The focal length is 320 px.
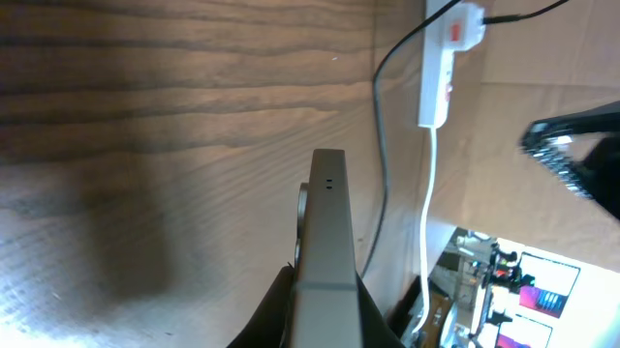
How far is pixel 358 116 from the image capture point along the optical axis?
292 millimetres

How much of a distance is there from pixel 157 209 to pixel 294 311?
4.35 inches

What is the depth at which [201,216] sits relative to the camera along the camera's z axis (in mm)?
173

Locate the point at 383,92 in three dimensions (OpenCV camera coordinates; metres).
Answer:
(0.072, -0.085, 0.324)

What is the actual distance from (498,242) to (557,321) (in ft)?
3.078

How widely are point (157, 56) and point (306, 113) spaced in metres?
0.113

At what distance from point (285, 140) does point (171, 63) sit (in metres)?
0.091

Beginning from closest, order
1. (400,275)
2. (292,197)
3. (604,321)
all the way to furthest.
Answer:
(292,197) → (400,275) → (604,321)

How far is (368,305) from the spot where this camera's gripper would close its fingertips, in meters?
0.029

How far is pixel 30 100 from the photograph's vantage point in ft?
0.346

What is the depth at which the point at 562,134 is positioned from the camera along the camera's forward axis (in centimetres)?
17.0

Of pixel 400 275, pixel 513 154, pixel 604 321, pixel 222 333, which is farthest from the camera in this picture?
pixel 604 321

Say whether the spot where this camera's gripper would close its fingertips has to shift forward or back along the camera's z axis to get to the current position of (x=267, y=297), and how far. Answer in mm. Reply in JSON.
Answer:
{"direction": "back", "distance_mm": 22}

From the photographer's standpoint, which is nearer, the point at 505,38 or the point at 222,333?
the point at 222,333

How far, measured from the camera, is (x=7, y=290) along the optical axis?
111 mm

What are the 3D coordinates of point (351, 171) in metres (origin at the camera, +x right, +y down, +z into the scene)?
(0.037, -0.003, 0.302)

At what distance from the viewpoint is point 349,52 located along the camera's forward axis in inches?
10.17

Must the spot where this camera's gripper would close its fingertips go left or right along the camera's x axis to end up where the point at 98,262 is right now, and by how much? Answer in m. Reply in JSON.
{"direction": "left", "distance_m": 0.091}

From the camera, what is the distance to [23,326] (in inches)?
4.61

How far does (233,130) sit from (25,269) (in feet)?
0.350

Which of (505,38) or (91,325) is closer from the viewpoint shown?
(91,325)

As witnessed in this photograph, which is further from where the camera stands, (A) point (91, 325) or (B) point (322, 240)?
(A) point (91, 325)

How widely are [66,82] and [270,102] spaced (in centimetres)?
10.6

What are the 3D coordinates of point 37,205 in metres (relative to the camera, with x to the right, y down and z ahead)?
(-0.100, 0.011, 0.113)

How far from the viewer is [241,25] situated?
6.62 inches

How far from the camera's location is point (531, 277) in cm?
203.4

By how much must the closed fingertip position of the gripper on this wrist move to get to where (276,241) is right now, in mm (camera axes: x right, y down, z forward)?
(-26, 15, 136)
